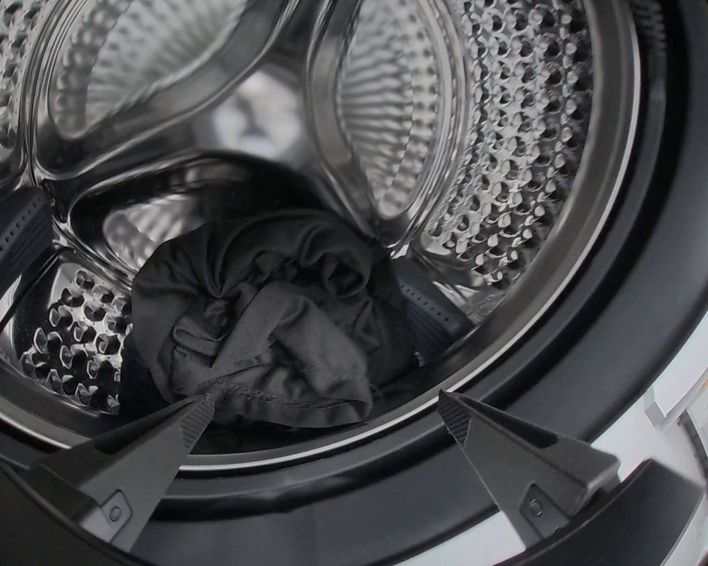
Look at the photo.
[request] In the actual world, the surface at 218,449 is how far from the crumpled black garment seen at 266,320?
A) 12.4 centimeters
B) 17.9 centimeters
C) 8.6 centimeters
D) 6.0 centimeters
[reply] C
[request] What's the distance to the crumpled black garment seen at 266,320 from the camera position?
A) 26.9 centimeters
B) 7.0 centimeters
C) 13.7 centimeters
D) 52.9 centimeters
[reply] C
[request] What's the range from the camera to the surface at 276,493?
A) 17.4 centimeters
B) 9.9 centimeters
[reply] B
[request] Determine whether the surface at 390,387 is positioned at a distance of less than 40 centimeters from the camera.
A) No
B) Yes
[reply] B
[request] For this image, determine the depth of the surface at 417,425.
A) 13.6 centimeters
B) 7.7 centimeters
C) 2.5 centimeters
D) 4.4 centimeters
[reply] A
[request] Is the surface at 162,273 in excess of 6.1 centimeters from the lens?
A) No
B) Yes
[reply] B
